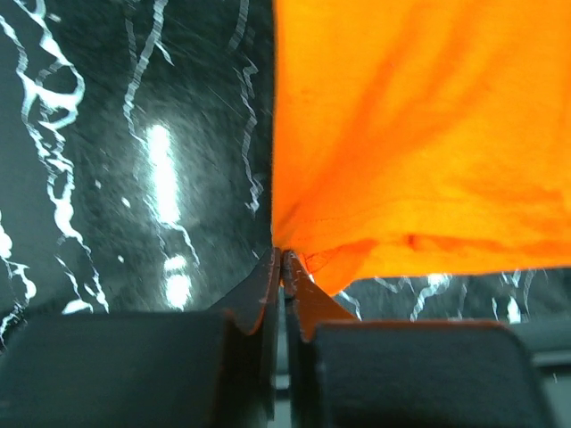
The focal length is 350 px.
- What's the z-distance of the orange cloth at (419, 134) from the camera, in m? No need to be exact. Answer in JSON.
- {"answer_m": 0.15}
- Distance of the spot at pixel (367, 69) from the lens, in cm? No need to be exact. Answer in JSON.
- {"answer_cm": 15}
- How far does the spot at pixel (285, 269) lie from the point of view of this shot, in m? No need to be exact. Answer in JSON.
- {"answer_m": 0.12}
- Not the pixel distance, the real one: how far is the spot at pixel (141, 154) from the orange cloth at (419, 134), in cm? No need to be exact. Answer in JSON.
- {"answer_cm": 13}
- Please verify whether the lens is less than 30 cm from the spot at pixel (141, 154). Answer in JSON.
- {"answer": true}
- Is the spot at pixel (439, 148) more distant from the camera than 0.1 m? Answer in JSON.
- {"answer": true}
